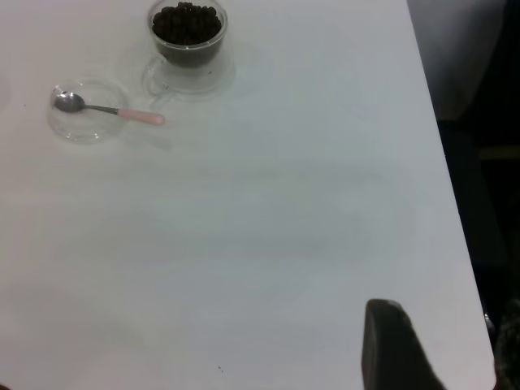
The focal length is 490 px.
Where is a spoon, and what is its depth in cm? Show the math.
Position in the image: (67, 101)
Endpoints: (55, 100), (162, 115)
Size in the image = sqrt((162 - 55)^2 + (115 - 100)^2) = 108 px
Actual size ≈ 12.7 cm
Distance = focal length * actual size / size in the image = 490 * 12.7 / 108 = 57.6 cm
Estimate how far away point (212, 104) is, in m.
0.576
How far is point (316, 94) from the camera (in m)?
0.593
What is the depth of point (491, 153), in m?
0.888
